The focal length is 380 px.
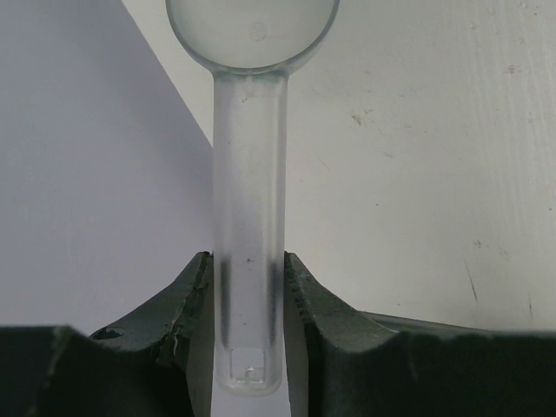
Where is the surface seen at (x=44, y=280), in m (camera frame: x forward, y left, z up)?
(0.303, 0.196, -0.060)

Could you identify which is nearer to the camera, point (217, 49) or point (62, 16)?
point (217, 49)

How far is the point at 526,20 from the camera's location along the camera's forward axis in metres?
0.196

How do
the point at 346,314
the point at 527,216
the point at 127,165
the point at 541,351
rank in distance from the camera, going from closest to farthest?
1. the point at 541,351
2. the point at 346,314
3. the point at 527,216
4. the point at 127,165

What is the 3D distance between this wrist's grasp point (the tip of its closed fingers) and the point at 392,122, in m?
0.174

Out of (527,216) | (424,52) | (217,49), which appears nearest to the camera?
(217,49)

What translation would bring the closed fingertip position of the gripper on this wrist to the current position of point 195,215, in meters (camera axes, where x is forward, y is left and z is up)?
(0.276, 0.084, 0.011)

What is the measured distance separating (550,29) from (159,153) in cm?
32.3

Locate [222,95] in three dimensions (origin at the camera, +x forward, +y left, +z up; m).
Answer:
(0.116, 0.017, 0.035)

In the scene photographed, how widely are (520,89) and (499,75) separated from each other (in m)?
0.014

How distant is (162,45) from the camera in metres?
0.337

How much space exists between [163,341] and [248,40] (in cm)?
8.7

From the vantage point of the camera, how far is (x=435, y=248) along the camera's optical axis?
0.333 m

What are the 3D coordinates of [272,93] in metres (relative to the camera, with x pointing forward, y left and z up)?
(0.116, 0.002, 0.035)

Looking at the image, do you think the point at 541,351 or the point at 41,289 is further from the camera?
the point at 41,289

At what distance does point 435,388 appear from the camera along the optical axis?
0.030 m

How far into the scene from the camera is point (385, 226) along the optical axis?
346 mm

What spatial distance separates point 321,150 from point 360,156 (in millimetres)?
35

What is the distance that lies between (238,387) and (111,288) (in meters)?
0.272

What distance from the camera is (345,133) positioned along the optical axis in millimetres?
300

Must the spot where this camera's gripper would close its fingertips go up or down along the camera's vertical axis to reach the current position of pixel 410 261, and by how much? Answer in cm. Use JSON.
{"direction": "down", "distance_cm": 3.0}

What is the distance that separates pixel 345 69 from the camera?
10.34 inches

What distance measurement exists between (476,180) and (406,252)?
10.5cm

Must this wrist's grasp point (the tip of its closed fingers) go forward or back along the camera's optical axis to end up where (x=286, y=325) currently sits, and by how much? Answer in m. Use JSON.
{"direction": "back", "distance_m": 0.041}

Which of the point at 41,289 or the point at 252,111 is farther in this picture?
the point at 41,289

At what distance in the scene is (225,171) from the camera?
0.385 ft

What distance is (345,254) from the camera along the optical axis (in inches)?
15.81
